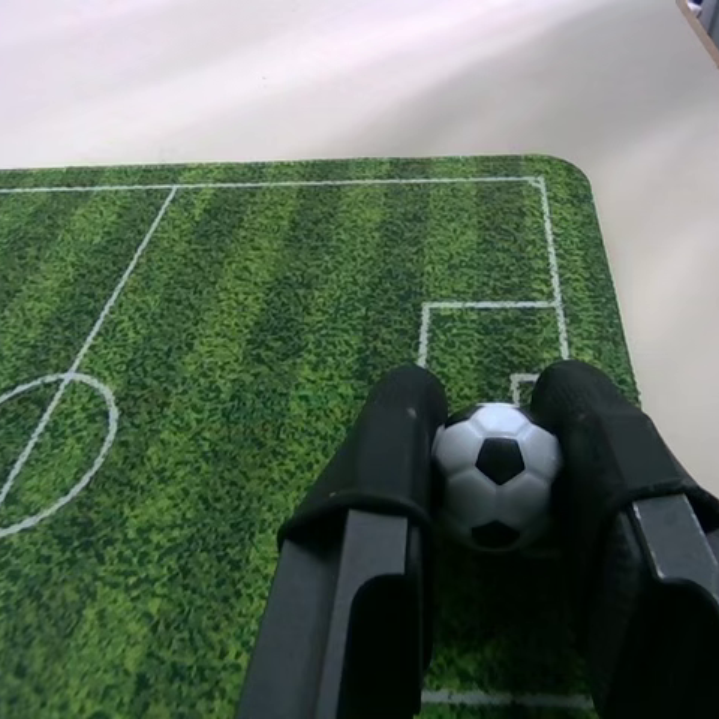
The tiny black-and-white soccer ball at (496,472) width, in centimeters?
The physical width of the tiny black-and-white soccer ball at (496,472) comes out to 1.5 centimeters.
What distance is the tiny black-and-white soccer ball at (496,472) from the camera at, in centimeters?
The tiny black-and-white soccer ball at (496,472) sits 7.7 centimeters from the camera.
